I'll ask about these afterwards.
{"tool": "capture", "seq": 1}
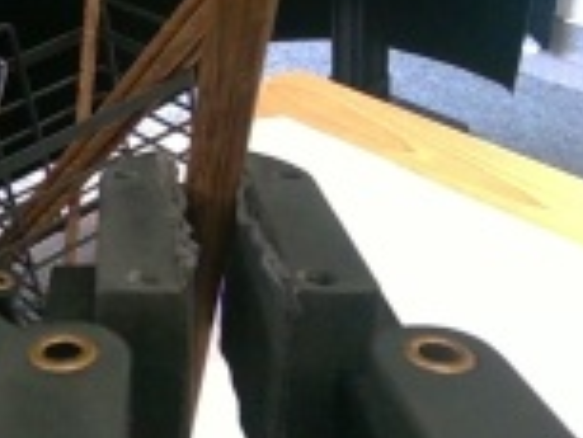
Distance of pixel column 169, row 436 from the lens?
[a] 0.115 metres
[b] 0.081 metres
[b]
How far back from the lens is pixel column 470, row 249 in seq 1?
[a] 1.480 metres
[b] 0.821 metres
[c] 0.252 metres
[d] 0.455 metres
[d]
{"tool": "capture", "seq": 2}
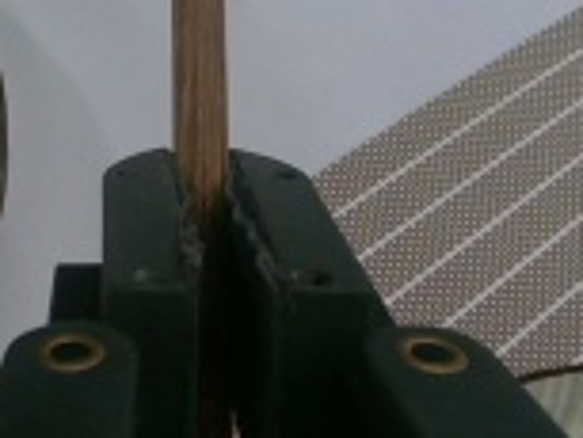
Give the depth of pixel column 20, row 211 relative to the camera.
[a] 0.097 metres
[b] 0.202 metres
[b]
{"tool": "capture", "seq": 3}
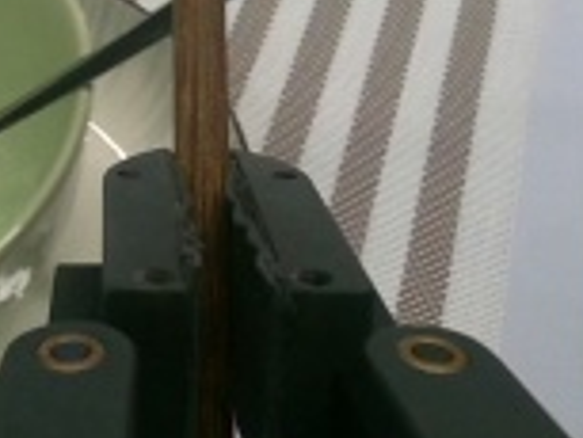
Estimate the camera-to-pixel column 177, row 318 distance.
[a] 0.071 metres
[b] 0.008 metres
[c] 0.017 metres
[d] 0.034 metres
[a]
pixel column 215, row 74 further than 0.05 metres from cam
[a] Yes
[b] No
[a]
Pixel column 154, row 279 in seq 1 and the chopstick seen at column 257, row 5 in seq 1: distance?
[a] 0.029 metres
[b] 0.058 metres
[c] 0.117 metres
[a]
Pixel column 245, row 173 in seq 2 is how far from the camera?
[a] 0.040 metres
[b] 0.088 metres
[b]
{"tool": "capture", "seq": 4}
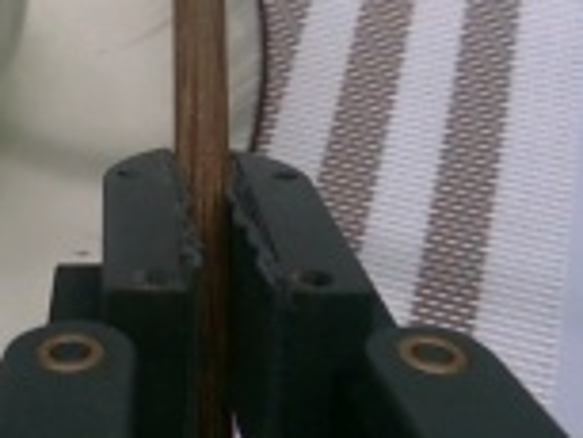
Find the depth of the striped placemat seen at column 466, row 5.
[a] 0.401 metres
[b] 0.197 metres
[b]
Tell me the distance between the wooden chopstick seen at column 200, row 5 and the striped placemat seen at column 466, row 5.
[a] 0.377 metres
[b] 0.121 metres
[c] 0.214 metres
[b]
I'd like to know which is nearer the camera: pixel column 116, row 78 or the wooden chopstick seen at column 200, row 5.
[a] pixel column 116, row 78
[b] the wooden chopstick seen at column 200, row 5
[b]
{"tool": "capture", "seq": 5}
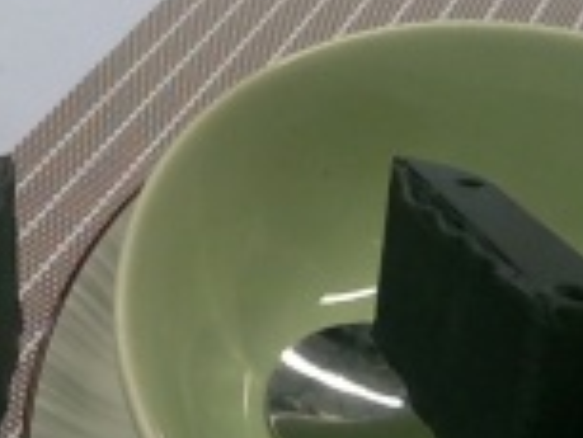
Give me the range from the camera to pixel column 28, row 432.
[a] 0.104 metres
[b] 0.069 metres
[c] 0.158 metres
[c]
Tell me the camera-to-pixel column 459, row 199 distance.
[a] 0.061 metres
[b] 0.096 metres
[b]
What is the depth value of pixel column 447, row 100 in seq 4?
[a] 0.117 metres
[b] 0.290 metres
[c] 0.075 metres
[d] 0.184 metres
[d]
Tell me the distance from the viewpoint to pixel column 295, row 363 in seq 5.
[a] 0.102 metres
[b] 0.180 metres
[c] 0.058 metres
[b]
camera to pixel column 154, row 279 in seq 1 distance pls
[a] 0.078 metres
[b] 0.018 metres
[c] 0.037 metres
[a]
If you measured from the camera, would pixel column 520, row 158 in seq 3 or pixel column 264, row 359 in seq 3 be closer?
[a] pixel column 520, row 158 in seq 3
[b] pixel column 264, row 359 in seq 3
[b]
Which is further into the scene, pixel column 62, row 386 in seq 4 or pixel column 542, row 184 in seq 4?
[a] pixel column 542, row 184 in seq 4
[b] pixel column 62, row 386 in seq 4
[a]
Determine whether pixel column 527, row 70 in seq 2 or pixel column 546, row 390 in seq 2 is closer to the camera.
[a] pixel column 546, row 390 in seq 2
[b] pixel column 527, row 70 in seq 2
[a]
